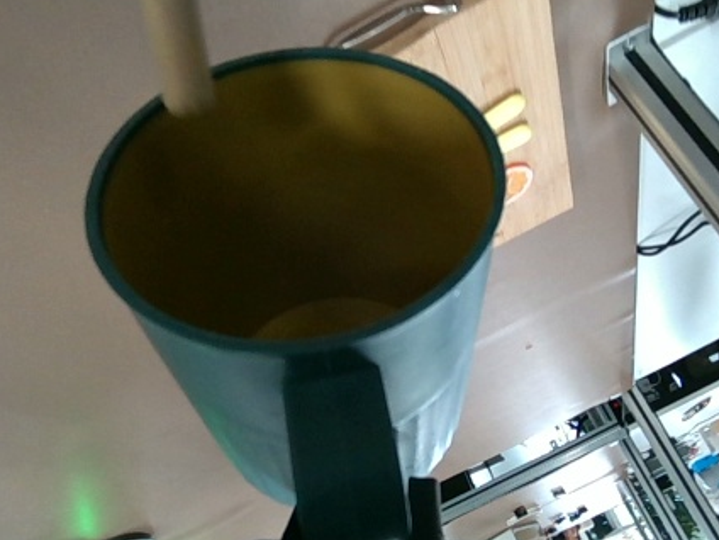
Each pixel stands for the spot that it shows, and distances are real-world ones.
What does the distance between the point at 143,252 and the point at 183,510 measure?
42.39 inches

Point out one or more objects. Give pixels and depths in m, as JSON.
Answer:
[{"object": "cup", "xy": [304, 269], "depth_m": 0.204}]

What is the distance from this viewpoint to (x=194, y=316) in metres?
0.17

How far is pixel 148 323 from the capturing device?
0.378 feet

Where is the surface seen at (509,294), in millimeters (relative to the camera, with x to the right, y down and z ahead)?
(204, 34, 877)

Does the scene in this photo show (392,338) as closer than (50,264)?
Yes

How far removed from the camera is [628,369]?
1.44 meters

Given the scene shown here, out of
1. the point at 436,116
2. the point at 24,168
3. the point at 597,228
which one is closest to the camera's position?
the point at 436,116

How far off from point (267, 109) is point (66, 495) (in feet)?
2.91

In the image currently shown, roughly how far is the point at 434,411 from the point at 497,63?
1.333ft

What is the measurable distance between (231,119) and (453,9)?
330 millimetres

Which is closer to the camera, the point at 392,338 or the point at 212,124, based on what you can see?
the point at 392,338

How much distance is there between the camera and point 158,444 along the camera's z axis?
861 mm

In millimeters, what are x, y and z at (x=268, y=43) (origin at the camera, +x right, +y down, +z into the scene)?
(-57, -145, 431)

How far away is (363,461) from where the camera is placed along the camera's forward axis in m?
0.11

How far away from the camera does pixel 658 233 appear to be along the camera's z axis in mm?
890

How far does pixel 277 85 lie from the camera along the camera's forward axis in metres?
0.16

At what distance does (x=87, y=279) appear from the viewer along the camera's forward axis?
557 millimetres
